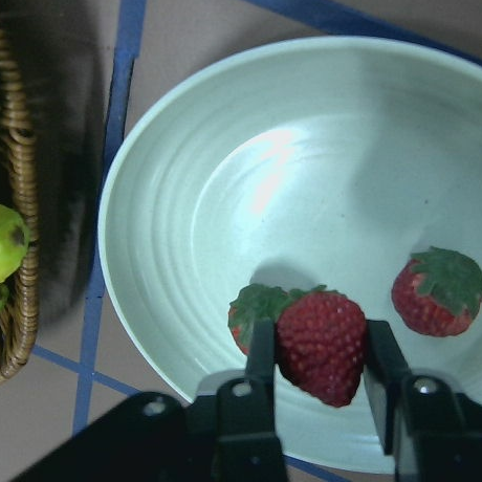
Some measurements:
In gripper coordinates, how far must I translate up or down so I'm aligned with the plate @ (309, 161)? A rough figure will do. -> It's 6 cm up.
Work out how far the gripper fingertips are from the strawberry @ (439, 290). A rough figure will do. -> The gap is 4 cm.
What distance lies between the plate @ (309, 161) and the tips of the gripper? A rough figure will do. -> 7 cm away.
